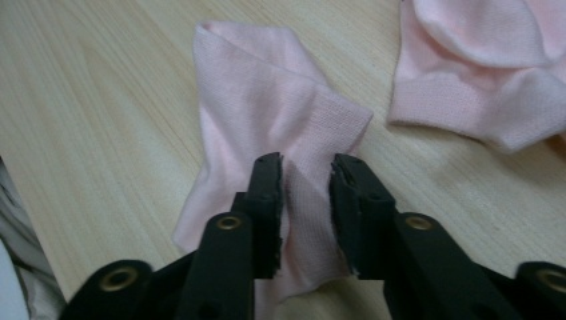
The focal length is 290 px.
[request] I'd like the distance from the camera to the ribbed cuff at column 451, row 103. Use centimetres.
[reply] Around 10.9 cm.
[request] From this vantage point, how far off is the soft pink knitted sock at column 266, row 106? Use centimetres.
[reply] Roughly 10.2 cm from the viewpoint.
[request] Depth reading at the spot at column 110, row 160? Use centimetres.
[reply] Its depth is about 13.7 cm.
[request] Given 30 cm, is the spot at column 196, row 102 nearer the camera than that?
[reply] Yep.
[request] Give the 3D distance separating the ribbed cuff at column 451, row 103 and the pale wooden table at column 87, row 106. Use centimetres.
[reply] Around 16.9 cm.
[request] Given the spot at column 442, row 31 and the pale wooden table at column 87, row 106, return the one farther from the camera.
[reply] The pale wooden table at column 87, row 106 is the more distant one.
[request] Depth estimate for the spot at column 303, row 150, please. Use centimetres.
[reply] 10.1 cm, roughly.
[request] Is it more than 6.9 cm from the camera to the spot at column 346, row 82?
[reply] Yep.
